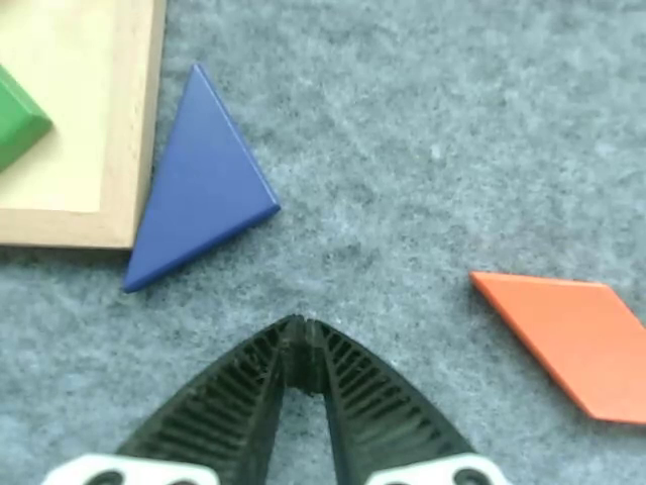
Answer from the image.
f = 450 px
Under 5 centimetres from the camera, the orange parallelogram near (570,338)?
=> Nope.
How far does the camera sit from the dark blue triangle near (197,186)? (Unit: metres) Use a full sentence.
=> Looking through the camera, the dark blue triangle near (197,186) is about 0.123 metres away.
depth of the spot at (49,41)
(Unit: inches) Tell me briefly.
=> The spot at (49,41) sits 5.3 inches from the camera.
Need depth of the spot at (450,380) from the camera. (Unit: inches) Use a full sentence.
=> The z-distance from the camera to the spot at (450,380) is 5.0 inches.
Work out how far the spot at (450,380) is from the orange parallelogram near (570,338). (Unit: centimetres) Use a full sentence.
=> The segment joining the spot at (450,380) and the orange parallelogram near (570,338) has a length of 3.3 centimetres.
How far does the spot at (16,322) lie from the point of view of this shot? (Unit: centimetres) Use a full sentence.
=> Measured from the camera, the spot at (16,322) is 12.7 centimetres away.
